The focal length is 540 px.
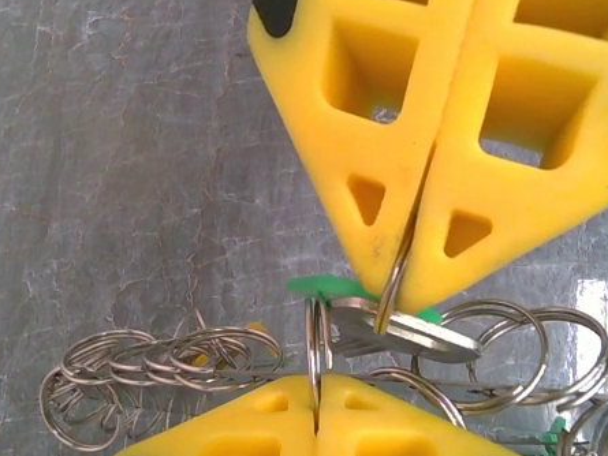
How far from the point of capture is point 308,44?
0.06 m

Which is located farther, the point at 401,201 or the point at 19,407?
the point at 19,407

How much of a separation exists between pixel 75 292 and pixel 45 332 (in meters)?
0.02

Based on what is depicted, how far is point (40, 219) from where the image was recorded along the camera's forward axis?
27.1cm

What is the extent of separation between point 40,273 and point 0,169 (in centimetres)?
6.9

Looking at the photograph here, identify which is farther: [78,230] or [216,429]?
[78,230]

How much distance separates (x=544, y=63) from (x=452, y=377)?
19.2 centimetres

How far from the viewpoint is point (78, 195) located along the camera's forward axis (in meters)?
0.28

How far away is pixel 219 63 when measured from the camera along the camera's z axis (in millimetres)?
309

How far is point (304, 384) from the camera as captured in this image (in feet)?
0.29

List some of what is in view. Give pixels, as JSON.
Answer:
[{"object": "keyring", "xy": [193, 354]}, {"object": "silvery key", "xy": [418, 337]}, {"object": "green tag", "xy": [323, 284]}]

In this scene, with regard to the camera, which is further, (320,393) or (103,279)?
(103,279)

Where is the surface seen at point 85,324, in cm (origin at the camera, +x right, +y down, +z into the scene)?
(-9.9, 4.4, 24.6)

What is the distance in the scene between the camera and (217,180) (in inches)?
10.80

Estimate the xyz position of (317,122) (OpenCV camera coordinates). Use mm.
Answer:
(2, -13, 64)

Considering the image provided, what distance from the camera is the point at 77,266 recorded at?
25.9cm

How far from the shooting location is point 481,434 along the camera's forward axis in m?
0.22

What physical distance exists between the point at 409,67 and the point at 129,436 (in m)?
0.21
